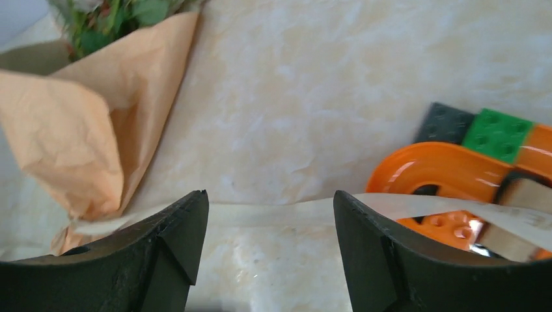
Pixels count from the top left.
### camera to the surface at <162, 263> distance pls
Options: 15.2 inches | 3.6 inches | 7.3 inches
3.6 inches

### Work out how far the surface at <140, 252> is from the camera's viewpoint.
Options: 23.0 inches | 5.9 inches | 11.6 inches | 3.0 inches
3.0 inches

### The surface at <336, 96> — depth?
Options: 10.8 inches | 6.4 inches
10.8 inches

### What depth does the camera see the surface at <32, 142> at?
Options: 5.9 inches | 11.0 inches | 20.6 inches
11.0 inches

### what's the real distance the surface at <140, 252> to the surface at <162, 263>
0.7 inches

### What's the range from the camera to the surface at <440, 14>?
Options: 3.2 inches | 9.6 inches | 5.6 inches | 1.8 inches
9.6 inches

### The surface at <440, 14> and the surface at <421, 191>: distance?
Options: 8.9 inches | 4.4 inches | 6.3 inches | 3.1 inches
6.3 inches

### How far does the surface at <165, 23> lie from the point of view of this shot?
Options: 6.4 inches | 12.5 inches | 3.3 inches | 1.7 inches
12.5 inches

